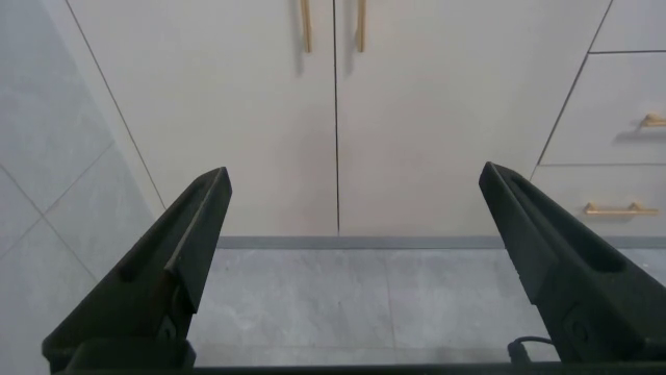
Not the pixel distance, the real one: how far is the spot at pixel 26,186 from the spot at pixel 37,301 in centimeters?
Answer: 17.9 cm
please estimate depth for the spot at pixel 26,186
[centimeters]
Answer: 49.6 cm
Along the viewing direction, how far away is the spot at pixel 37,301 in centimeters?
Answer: 52.0 cm
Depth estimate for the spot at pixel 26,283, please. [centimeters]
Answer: 50.0 cm
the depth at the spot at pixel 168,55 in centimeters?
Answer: 56.4 cm
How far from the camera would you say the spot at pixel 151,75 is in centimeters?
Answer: 58.7 cm
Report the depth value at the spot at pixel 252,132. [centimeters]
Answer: 66.3 cm
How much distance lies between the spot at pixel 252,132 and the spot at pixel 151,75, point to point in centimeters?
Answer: 19.7 cm
